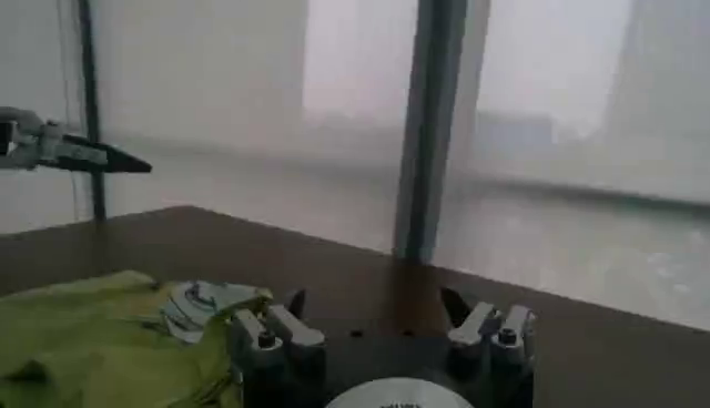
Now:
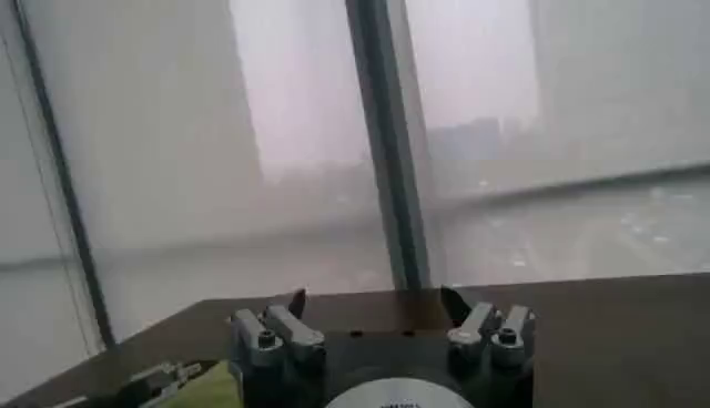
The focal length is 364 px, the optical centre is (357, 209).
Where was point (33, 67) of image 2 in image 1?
out of view
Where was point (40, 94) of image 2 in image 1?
out of view
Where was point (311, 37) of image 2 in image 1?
out of view
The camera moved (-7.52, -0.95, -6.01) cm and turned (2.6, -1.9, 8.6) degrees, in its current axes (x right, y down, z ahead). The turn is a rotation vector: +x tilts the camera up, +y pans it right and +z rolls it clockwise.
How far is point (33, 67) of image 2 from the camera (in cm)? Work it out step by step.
Same point in image 1: out of view, so can't triangulate
Depth by eye ≈ 117.5 cm
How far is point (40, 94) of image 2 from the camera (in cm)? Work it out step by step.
Same point in image 1: out of view, so can't triangulate
Depth by eye ≈ 118.7 cm
